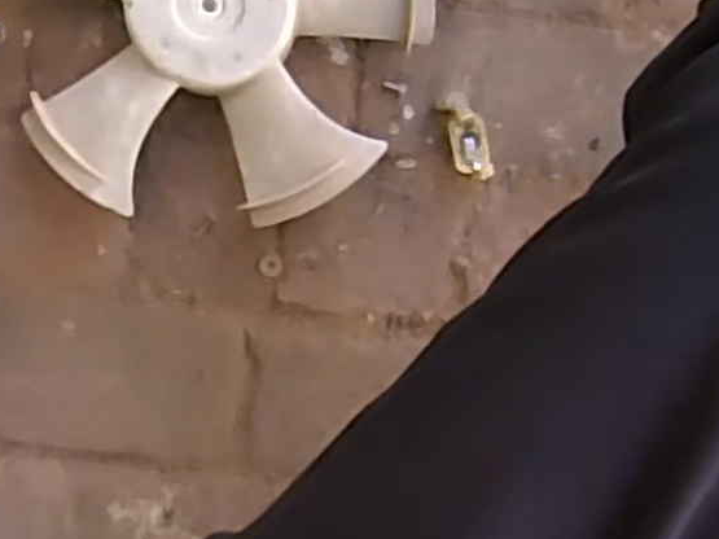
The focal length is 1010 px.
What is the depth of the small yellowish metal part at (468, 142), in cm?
74.5
